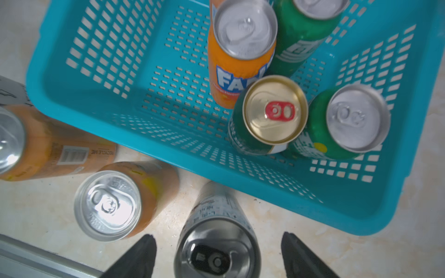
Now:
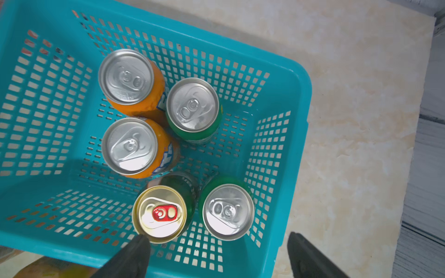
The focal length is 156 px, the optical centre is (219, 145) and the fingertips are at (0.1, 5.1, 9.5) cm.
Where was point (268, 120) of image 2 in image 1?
[364, 53]
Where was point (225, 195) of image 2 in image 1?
[350, 99]
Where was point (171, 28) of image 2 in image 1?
out of view
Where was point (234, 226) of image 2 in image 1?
[362, 136]
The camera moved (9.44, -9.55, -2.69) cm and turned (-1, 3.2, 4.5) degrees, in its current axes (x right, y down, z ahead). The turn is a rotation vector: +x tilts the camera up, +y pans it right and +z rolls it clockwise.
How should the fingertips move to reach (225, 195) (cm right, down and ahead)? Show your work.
Same point in image 1: (350, 99)
Lens distortion: small
With the camera's turn undone = (350, 99) rotated by (1, -3.2, -4.5) degrees = (333, 89)
Shift in x = 333 - 225 = 108 px
Pixels from centre = 333 - 219 = 114 px
Depth = (focal length · move right - pixels from centre · move ahead) / shift = (156 · 9.44 - 114 · (-2.69)) / 108 = (1472.64 - (-306.66)) / 108 = 1779.3 / 108 = 16.5 cm
Right of the camera ≈ 0.6 cm
Down from the camera ≈ 4.9 cm
Offset = (right, down, depth) - fingertips = (0.6, 4.9, 16.5) - (0.1, 5.1, 9.5) = (0.5, -0.2, 7.0) cm
Would the fingertips close on that exact spot? no
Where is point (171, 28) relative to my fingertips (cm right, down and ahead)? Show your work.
Same point in image 1: out of view, so can't triangulate
Estimated depth ≈ 18.0 cm
Right of the camera ≈ -5.5 cm
Down from the camera ≈ -12.7 cm
Offset = (right, down, depth) - fingertips = (-5.5, -12.7, 18.0) - (0.1, 5.1, 9.5) = (-5.6, -17.8, 8.5) cm
Would the fingertips close on that exact spot? no
